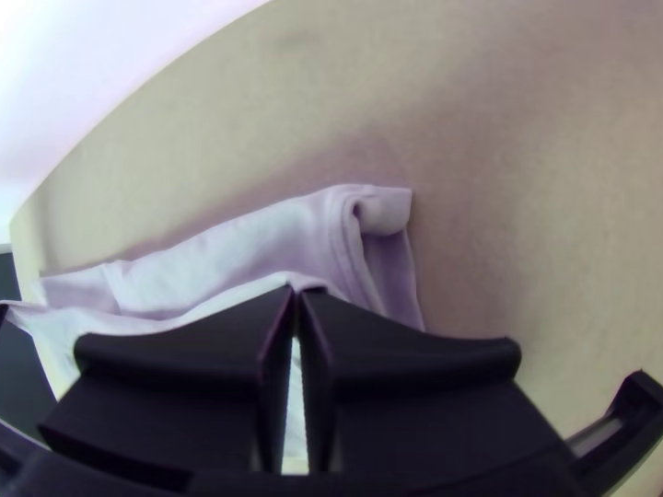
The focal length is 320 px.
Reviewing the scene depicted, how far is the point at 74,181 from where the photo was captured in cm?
28.1

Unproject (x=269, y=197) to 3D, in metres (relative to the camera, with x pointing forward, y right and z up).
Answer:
(0.181, -0.036, 0.030)

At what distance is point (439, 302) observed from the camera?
0.155 m

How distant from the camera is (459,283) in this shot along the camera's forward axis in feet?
0.491

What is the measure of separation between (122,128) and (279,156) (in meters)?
0.178

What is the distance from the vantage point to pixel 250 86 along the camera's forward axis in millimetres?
173

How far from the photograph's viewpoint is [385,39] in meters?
0.139

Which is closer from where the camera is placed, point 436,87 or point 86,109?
point 436,87

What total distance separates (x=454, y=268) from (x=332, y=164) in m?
0.083

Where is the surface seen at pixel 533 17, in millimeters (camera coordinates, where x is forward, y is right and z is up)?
(106, 111, 113)

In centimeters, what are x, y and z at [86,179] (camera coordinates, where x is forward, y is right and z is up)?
(26.7, -27.0, 6.9)

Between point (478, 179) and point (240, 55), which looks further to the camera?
point (240, 55)

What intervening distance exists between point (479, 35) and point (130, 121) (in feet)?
0.906

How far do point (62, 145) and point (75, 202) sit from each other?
0.083 metres

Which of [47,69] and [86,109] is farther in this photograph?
[86,109]

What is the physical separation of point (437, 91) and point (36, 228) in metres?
0.617

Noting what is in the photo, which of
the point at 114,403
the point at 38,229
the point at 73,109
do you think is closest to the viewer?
the point at 114,403

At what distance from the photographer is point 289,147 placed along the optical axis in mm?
171

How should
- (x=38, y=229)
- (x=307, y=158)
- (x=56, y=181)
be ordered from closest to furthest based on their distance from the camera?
(x=307, y=158), (x=56, y=181), (x=38, y=229)

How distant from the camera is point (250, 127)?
177 millimetres

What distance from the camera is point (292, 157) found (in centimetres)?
17.1

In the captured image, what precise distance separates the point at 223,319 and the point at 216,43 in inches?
7.89

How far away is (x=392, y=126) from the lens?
14.8 centimetres
